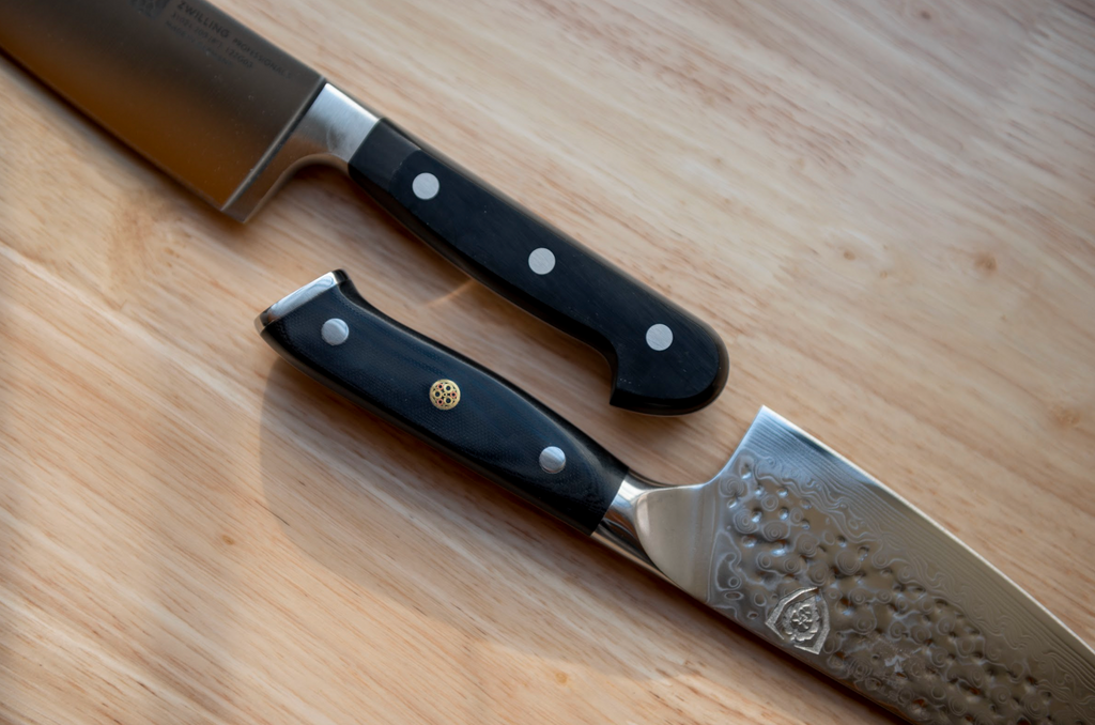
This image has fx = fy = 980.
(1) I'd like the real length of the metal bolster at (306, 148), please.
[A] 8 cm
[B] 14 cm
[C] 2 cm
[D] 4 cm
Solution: D
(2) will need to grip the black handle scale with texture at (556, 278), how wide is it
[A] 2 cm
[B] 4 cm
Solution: A
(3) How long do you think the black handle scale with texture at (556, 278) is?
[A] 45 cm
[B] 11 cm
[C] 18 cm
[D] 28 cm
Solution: B
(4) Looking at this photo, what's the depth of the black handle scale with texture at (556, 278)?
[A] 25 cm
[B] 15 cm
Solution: A
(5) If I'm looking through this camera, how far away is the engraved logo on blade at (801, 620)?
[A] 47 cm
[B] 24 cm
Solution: B
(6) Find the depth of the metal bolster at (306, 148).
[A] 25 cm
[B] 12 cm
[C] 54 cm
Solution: A
